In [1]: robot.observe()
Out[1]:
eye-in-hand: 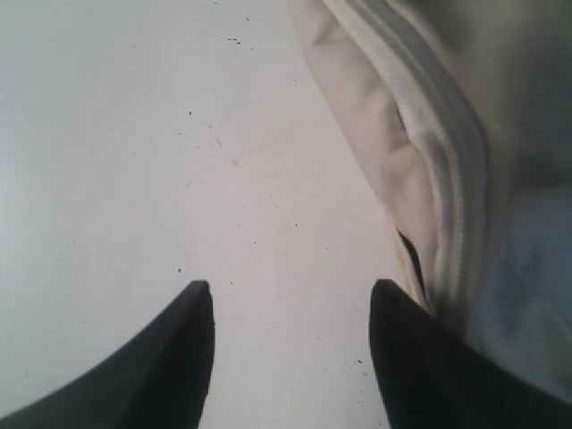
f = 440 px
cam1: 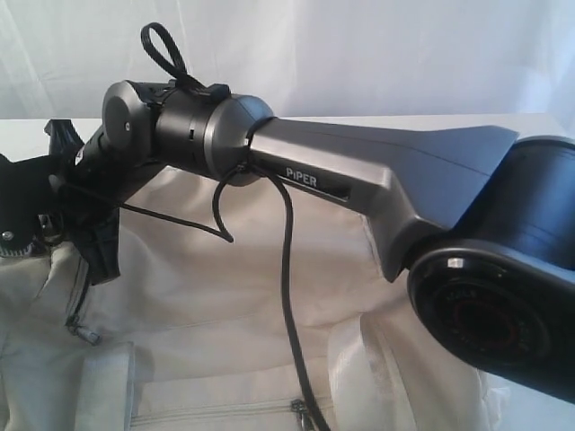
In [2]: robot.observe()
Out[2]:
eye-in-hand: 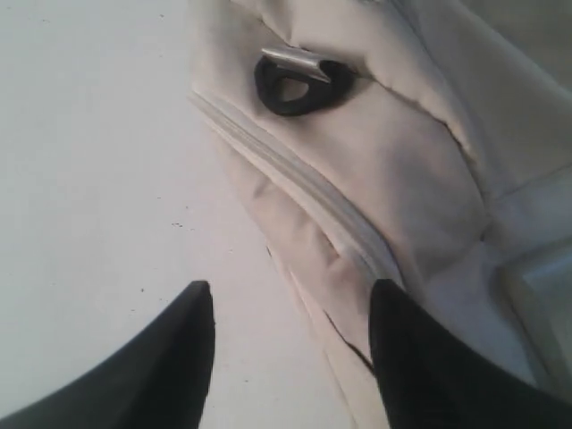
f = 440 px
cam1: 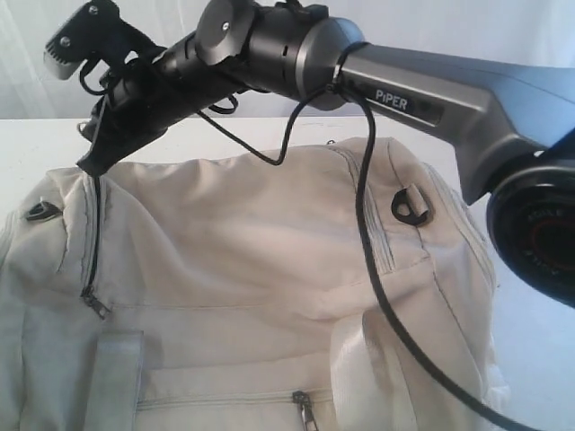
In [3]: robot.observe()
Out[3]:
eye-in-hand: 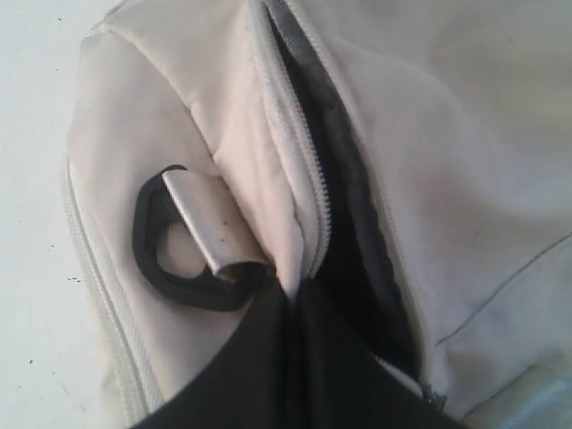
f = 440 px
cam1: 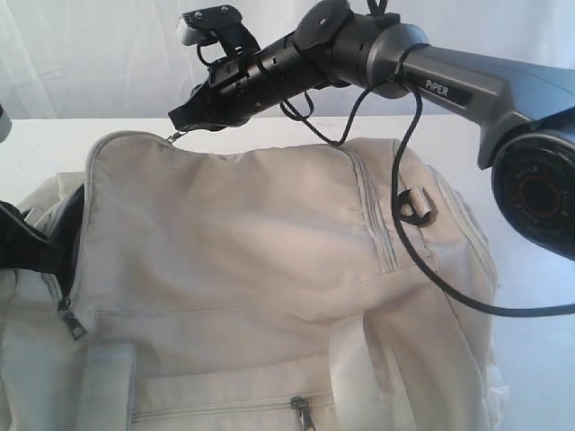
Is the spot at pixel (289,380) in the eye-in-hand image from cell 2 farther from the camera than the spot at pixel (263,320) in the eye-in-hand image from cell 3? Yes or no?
Yes.
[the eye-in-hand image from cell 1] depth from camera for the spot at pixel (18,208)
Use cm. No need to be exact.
33
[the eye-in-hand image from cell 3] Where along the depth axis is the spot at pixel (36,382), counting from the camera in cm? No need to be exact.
28
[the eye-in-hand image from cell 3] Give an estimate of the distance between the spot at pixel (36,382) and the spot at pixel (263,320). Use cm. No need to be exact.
26
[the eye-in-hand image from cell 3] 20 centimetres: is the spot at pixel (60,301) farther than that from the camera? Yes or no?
Yes.
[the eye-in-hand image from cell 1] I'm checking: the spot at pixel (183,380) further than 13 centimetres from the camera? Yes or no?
No.
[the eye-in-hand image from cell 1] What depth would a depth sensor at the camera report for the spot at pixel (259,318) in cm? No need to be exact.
28
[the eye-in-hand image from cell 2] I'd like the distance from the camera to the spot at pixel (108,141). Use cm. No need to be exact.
39
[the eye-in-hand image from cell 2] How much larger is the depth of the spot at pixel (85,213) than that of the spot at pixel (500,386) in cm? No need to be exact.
30
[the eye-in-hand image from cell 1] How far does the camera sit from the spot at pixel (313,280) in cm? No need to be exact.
28
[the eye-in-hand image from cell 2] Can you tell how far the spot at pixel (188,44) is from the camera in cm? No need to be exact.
41
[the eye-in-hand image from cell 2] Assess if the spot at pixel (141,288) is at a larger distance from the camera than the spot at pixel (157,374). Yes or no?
Yes.
